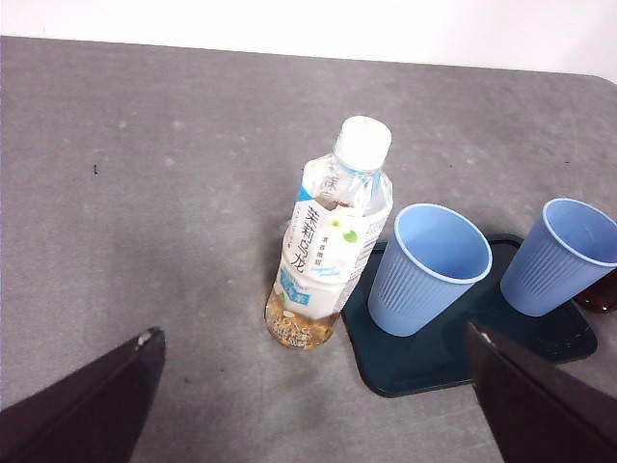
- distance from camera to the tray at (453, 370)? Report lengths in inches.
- 15.6 in
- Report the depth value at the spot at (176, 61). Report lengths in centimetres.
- 61.8 cm
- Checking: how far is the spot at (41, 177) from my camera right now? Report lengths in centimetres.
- 43.5 cm
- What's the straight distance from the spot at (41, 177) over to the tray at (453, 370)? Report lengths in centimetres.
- 43.6 cm
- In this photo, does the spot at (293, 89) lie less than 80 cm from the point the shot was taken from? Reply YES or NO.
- YES
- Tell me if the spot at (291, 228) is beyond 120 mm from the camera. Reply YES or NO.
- YES
